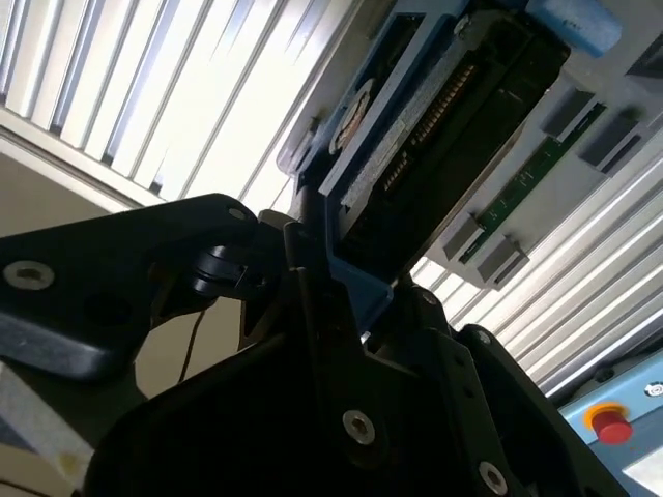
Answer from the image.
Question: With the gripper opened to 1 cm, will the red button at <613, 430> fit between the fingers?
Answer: No

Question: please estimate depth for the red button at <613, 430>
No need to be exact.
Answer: 36 cm

